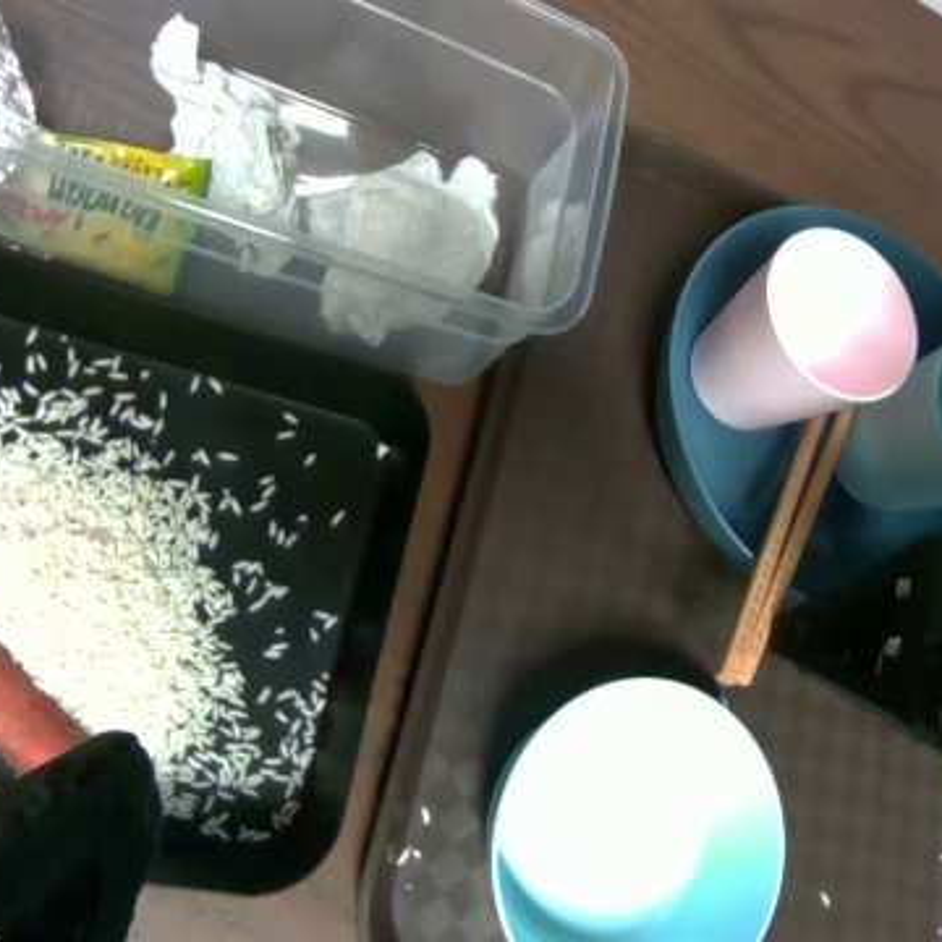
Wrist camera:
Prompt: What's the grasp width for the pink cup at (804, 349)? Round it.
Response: About 10 cm.

